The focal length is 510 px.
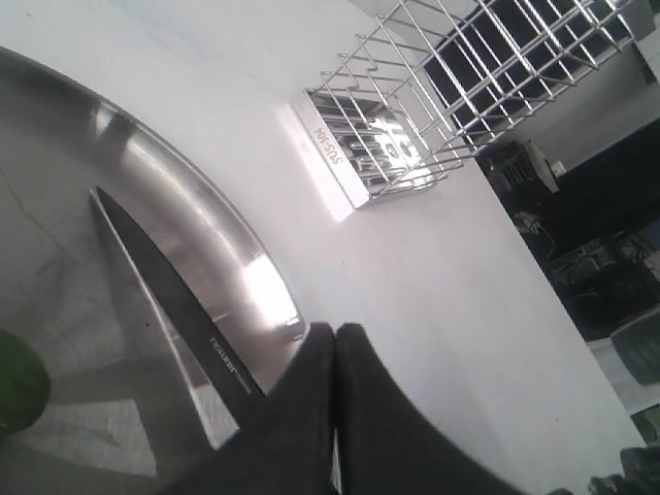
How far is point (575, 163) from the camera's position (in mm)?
3341

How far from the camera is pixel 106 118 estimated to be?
220 millimetres

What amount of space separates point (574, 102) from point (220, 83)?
315.8 cm

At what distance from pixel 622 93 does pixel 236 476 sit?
3.496 meters

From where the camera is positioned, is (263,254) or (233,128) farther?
(233,128)

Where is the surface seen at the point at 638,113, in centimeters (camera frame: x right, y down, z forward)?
(187.6, -67.0, 310.2)

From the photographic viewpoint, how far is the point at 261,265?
23.8cm

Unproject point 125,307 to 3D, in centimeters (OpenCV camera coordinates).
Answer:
(-7.5, 3.1, 18.8)

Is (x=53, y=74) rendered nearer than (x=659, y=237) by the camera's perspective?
Yes

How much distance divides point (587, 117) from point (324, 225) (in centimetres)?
325.5

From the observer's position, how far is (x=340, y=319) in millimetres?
283

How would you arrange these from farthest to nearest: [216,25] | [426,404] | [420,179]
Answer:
[420,179], [216,25], [426,404]

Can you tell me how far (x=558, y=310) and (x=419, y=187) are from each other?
263mm

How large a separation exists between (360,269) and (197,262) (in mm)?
133

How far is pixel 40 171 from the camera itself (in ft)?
0.633

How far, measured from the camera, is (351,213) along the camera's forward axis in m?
0.362

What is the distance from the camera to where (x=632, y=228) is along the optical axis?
127.53 inches

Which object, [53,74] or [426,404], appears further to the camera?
[426,404]

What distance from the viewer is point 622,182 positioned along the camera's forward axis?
3223 mm

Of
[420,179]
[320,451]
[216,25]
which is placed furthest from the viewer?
[420,179]

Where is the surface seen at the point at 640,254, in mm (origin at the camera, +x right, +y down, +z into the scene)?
(1992, 189, 3271)

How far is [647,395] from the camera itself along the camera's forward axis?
1904 mm

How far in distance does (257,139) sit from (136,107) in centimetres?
8.4
